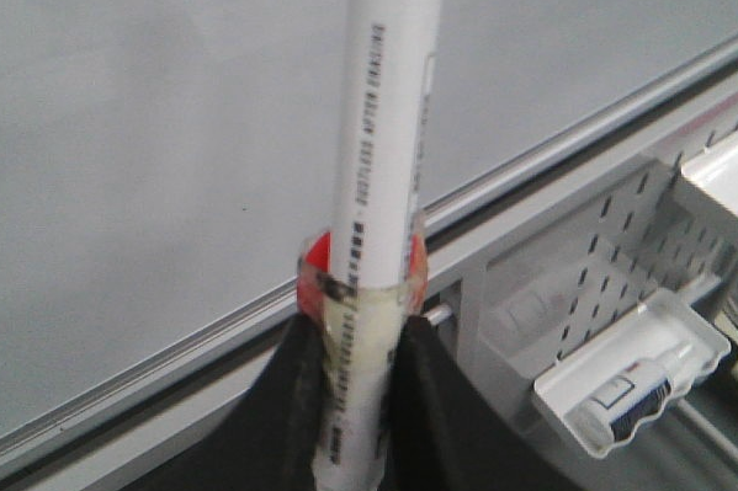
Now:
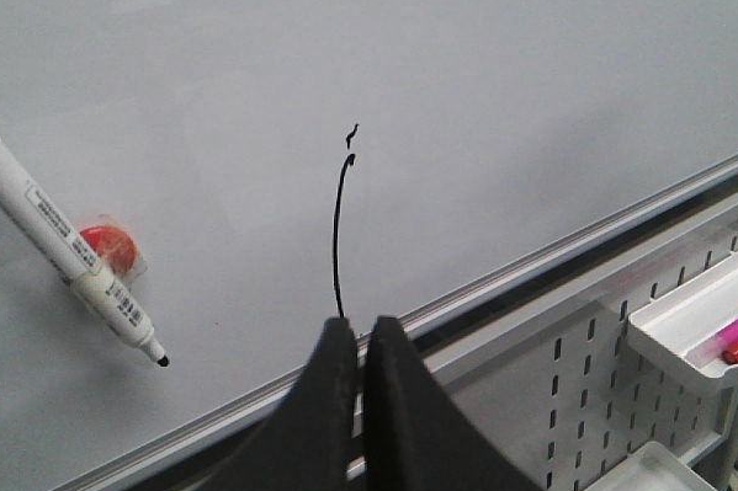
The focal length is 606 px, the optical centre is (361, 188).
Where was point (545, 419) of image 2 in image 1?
[575, 277]
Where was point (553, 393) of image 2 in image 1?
[590, 251]
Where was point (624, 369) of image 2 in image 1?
[659, 223]
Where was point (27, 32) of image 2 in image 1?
out of view
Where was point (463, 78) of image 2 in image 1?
out of view
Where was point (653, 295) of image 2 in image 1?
[708, 145]
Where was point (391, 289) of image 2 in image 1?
[452, 152]
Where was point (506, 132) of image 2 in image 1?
out of view
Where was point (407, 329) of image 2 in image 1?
[464, 198]
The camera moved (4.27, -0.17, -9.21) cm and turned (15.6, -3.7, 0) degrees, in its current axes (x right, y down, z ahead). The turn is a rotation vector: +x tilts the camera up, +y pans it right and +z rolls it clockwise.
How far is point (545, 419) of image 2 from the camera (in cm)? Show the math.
Same point in image 1: (575, 277)
Lens distortion: small
Corrected for the turn = (575, 277) rotated by (-15.6, 3.7, 0) degrees = (641, 462)
Shift in x = 641 - 545 = 96 px
Pixels from centre = 641 - 361 = 280 px
Depth = (focal length · move right - pixels from centre · move ahead) / shift = (606 · 4.27 - 280 · (-9.21)) / 96 = (2587.62 - (-2578.8)) / 96 = 5166.42 / 96 = 53.8 cm
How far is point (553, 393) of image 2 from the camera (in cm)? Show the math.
Same point in image 1: (590, 251)
Lens distortion: small
Corrected for the turn = (590, 251) rotated by (-15.6, 3.7, 0) degrees = (654, 432)
Shift in x = 654 - 553 = 101 px
Pixels from centre = 654 - 361 = 293 px
Depth = (focal length · move right - pixels from centre · move ahead) / shift = (606 · 4.27 - 293 · (-9.21)) / 101 = (2587.62 - (-2698.53)) / 101 = 5286.15 / 101 = 52.3 cm
